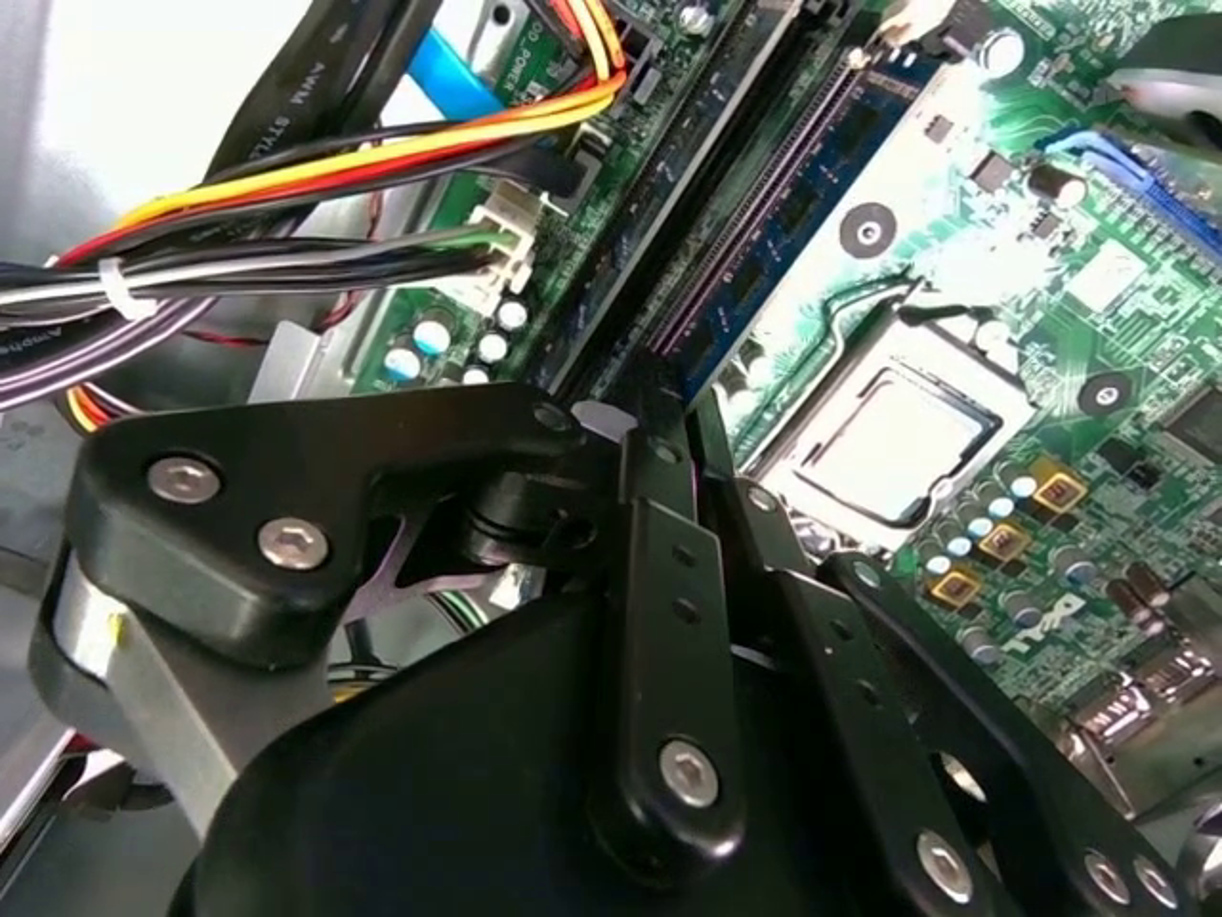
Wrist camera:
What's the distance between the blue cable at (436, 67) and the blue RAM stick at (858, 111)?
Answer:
roughly 7.8 centimeters
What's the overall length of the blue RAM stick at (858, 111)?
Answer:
Best guess, 6.8 centimeters.
